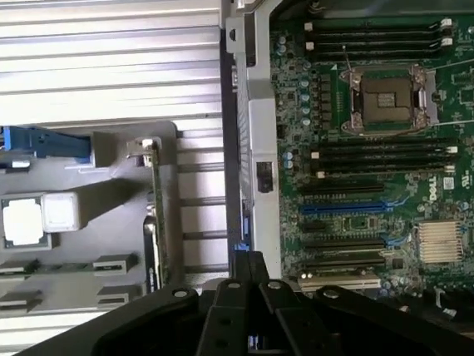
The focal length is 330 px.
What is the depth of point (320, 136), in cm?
35.6
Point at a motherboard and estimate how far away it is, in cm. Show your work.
Location: (382, 115)
Edge pixels: (379, 18), (379, 296)
Size in the image = 296 - 18 = 278 px
True size ≈ 30.3 cm
Distance = focal length · true size / size in the image = 330 · 30.3 / 278 = 36.0 cm
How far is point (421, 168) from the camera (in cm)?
35.1
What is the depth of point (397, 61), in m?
0.355
